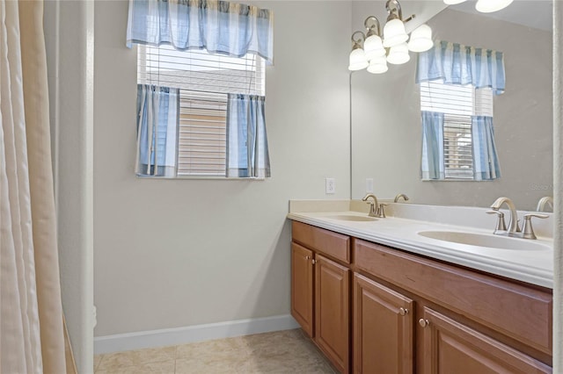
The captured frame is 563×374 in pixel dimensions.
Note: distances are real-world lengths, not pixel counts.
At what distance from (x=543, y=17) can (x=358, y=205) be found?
147cm

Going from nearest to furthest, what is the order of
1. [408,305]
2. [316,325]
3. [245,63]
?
1. [408,305]
2. [316,325]
3. [245,63]

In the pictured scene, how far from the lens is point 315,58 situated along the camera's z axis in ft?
8.00

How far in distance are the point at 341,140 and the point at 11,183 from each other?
88.7 inches

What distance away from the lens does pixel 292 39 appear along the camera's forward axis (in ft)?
7.81

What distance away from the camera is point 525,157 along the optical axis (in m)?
1.31

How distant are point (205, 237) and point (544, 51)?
2021mm

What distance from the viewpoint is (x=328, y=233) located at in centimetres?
175

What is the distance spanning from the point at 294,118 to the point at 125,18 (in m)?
1.28

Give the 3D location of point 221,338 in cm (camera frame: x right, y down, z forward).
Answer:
(-42, 105, 219)

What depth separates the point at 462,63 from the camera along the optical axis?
5.26 ft

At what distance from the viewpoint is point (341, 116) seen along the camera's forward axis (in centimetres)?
251

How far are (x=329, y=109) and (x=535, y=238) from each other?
5.32ft

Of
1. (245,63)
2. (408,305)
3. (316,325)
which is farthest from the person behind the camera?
(245,63)

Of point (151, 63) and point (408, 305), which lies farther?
point (151, 63)

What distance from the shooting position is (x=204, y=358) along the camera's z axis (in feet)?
6.35

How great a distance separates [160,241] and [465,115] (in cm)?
194

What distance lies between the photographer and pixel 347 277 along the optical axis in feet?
5.14

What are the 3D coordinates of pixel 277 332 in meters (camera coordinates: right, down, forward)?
(-0.03, 1.06, 2.30)

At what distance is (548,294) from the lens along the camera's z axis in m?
0.71

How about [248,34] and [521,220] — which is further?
[248,34]

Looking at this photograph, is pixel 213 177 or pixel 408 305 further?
pixel 213 177

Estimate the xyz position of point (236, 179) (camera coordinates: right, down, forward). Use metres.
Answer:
(-0.32, -0.05, 2.24)
